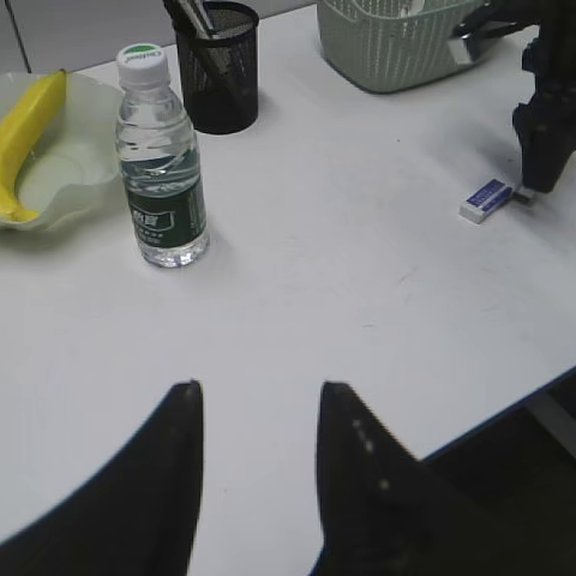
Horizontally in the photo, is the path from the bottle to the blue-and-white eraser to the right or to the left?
right
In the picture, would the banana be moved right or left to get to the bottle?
right
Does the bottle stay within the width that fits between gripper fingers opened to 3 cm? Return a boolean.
false
